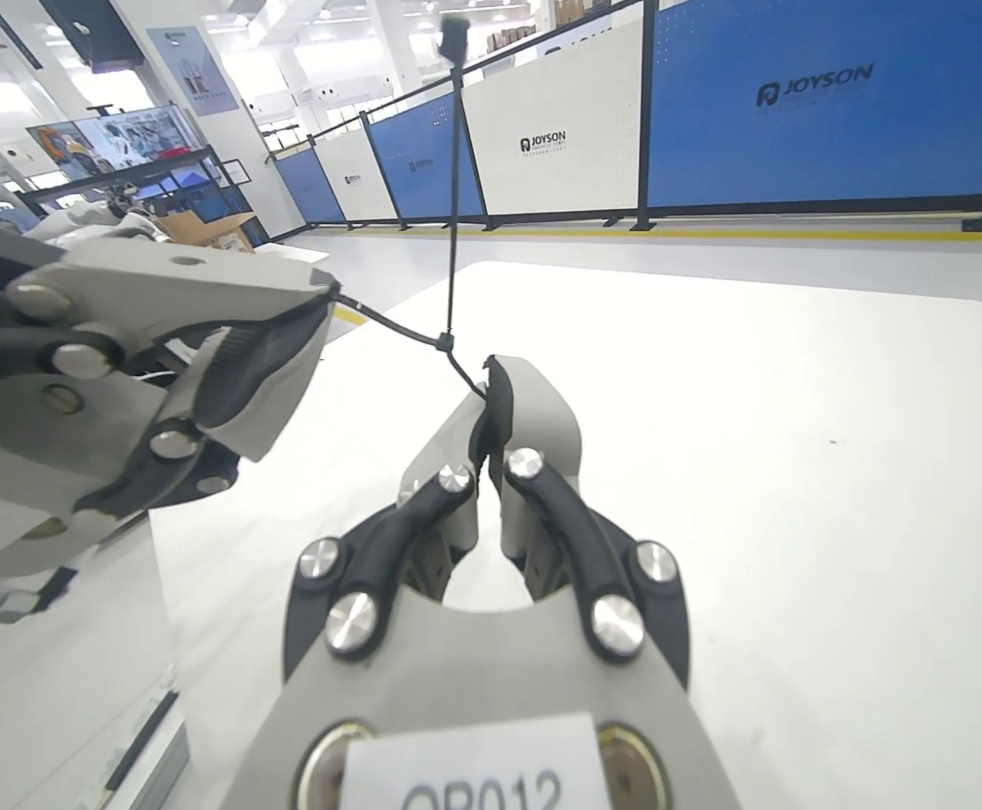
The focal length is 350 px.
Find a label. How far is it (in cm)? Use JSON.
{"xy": [543, 763], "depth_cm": 4.3}
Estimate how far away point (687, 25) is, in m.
1.612
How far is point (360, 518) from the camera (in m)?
0.262
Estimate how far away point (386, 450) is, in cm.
31.5
